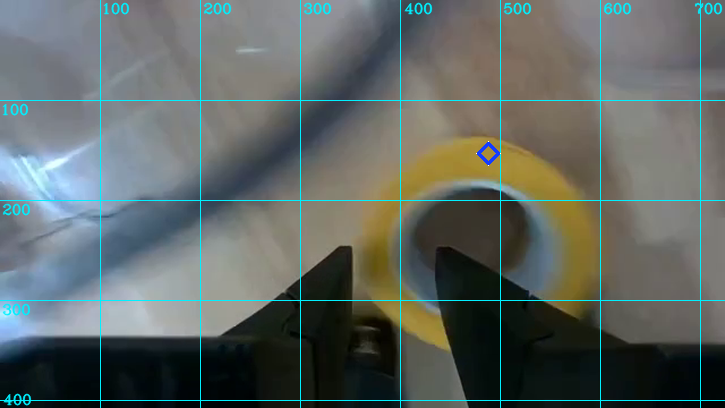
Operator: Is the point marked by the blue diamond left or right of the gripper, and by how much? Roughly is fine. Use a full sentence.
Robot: Relative to the jaws, the side-to-side position of the point marked by the blue diamond is 3 cm right.
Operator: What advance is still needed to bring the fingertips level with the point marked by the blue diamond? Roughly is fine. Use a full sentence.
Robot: The axial distance from the jaws to the point marked by the blue diamond is 2 cm.
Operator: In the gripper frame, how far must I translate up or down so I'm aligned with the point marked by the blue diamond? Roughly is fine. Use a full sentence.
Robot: In the end effector frame, the vertical misalignment between the approach axis and the point marked by the blue diamond is 3 cm up.
